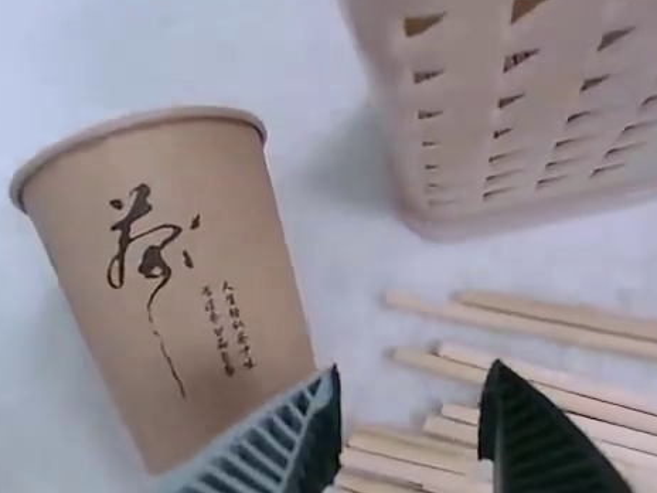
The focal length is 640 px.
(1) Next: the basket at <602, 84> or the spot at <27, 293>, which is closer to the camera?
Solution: the basket at <602, 84>
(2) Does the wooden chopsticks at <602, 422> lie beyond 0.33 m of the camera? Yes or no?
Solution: no
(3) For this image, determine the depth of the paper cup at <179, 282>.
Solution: 0.158 m
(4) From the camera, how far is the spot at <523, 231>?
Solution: 0.209 m
